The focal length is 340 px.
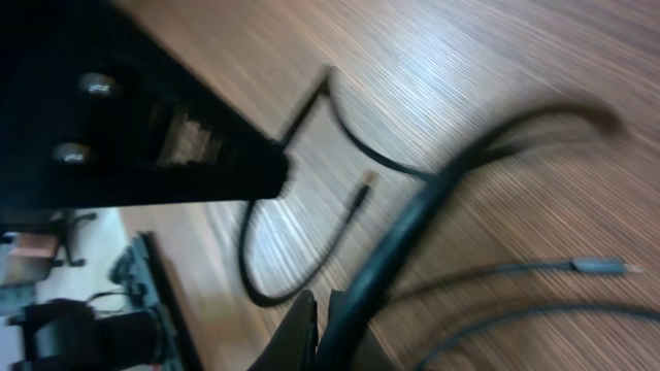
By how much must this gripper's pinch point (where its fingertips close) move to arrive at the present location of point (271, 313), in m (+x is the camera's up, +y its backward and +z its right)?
(-0.102, -0.258, -0.058)

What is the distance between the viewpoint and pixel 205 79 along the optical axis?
47.8 centimetres

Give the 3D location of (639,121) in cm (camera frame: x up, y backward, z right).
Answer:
(4.1, -21.5, 20.3)

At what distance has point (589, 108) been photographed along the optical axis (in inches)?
9.07

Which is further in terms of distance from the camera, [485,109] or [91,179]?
[485,109]

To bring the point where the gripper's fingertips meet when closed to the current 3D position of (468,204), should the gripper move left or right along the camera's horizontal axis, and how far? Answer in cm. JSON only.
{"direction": "right", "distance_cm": 11.3}

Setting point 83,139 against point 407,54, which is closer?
point 83,139

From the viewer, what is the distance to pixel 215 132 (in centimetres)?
10.5

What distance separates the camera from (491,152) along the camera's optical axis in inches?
10.25

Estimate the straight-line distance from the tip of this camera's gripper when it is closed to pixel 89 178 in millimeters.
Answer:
76

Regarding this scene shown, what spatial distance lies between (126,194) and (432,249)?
9.22 inches

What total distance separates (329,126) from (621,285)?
0.857 feet

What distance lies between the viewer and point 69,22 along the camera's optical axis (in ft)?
0.282

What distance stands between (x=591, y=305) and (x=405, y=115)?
0.637ft

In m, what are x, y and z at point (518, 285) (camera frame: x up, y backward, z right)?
(-0.073, -0.238, 0.137)

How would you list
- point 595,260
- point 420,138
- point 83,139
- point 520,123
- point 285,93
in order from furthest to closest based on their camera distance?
point 285,93, point 420,138, point 520,123, point 595,260, point 83,139

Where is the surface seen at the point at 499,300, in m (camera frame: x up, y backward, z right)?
(-0.085, -0.243, 0.127)

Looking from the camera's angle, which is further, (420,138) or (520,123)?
(420,138)

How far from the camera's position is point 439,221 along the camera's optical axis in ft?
0.899

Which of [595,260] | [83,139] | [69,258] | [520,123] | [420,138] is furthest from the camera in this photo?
[69,258]

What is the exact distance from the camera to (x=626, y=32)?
0.226 metres

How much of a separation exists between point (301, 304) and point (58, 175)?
7.4cm

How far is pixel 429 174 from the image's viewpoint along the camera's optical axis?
0.284 metres

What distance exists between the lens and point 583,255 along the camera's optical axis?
22.1cm

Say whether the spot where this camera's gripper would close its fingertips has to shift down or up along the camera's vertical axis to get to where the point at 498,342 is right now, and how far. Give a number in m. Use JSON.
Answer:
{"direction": "down", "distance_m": 0.079}

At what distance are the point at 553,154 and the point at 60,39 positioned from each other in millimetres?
278

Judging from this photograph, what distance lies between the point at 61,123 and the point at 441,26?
29.9 cm
